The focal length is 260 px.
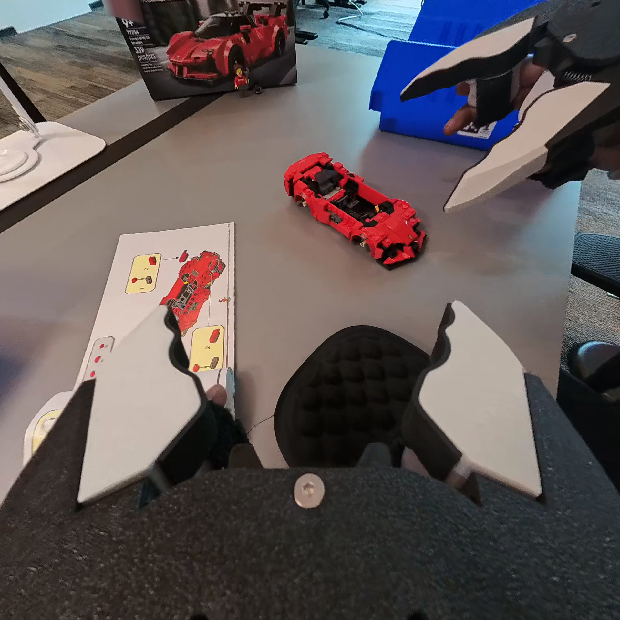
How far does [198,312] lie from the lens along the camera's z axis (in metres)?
0.241

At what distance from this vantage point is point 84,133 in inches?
15.93

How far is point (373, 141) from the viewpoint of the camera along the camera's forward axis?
0.381 metres

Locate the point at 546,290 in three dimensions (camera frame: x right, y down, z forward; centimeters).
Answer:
(22.3, -1.8, 24.5)

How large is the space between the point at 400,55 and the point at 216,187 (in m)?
0.272

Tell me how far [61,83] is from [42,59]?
2.364 feet

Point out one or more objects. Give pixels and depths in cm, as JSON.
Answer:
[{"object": "open instruction booklet", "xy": [168, 295], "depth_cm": 25.2}, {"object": "grey table", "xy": [302, 295], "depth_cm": 24.9}, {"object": "partly built red lego car", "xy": [355, 208], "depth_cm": 30.0}, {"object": "minifigure", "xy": [241, 80], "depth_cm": 44.4}, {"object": "black padded case", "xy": [352, 392], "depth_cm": 18.4}]

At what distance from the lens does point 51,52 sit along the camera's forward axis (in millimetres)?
2536

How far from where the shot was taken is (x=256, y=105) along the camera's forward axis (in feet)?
1.467

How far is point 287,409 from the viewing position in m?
0.180

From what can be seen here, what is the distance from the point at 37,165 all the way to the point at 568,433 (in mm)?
580

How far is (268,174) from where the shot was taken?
13.68 inches

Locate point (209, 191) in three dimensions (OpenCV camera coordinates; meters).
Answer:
(-0.128, -0.151, 0.332)

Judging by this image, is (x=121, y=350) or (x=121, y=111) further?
(x=121, y=111)

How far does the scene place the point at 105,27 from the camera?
2897 mm

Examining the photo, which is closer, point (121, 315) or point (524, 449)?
point (524, 449)

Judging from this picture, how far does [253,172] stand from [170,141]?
0.523 ft
